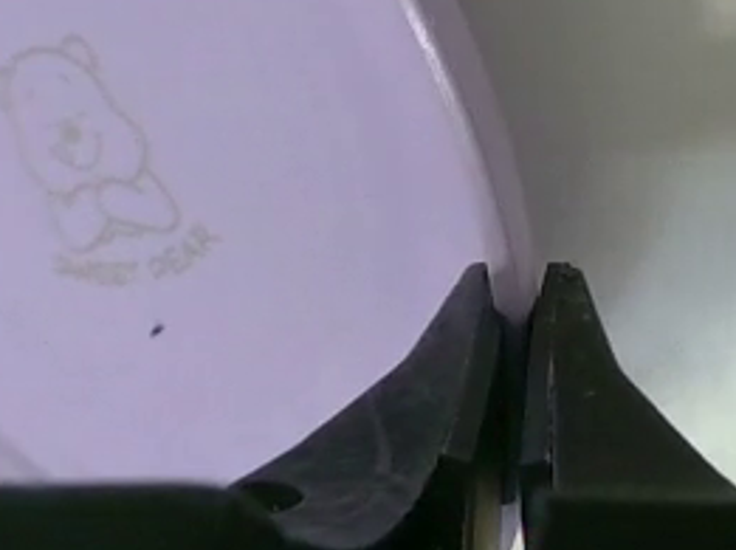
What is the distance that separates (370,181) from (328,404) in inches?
1.78

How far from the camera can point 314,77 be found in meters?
0.170

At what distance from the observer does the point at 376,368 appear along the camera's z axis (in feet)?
0.619

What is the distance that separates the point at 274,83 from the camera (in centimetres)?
17.5

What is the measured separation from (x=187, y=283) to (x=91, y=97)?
36 millimetres

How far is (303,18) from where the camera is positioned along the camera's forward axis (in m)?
0.166

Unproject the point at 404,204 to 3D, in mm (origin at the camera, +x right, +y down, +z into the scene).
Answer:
(6, -11, 171)

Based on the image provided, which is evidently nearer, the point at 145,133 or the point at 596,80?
the point at 596,80

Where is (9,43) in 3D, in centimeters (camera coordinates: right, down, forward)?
(-6.1, -4.1, 20.2)

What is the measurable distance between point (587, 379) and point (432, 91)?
2.69 inches

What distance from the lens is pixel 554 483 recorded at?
8.0 cm

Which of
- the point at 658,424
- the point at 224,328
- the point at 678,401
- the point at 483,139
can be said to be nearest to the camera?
the point at 658,424

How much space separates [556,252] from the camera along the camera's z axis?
0.592 feet

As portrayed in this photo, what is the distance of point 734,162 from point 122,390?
5.02 inches

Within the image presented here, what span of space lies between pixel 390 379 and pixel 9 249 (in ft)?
0.465

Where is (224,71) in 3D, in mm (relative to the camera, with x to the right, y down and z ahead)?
(-22, -32, 179)

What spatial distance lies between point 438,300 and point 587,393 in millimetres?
78

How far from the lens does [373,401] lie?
0.326 feet

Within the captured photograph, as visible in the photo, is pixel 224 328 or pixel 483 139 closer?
pixel 483 139

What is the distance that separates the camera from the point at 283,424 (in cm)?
20.7

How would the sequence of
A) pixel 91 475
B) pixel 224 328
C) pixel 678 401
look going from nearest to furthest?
1. pixel 678 401
2. pixel 224 328
3. pixel 91 475

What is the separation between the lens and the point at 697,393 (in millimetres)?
181

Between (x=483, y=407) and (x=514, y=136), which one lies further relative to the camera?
(x=514, y=136)
